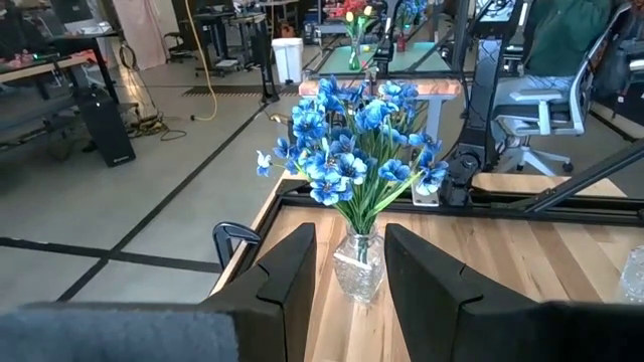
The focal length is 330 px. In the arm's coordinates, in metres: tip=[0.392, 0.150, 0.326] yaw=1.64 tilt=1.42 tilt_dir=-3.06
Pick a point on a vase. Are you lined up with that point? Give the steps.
Vase: pixel (358, 254)
Spot straight below the gripper: below the picture
Gap right in the picture ≈ 0.015 m
Gap up in the picture ≈ 0.258 m
Picture right, in the arm's axes = (cos(yaw), sin(yaw)) = (cos(1.64), sin(1.64)) = (-0.069, 0.998)
Picture up, in the arm's axes = (-sin(yaw), cos(yaw)) = (-0.998, -0.069)
Move = gap right · picture right + gap up · picture up = 0.015 · (-0.069, 0.998) + 0.258 · (-0.998, -0.069) = (-0.259, -0.003) m
New position = tip + move = (0.392, 0.150) + (-0.259, -0.003) = (0.133, 0.147) m
Length of the move = √((-0.259)² + (-0.003)²) = 0.259 m
Lined up (within 0.02 m)? 0.259 ≥ 0.02, so no
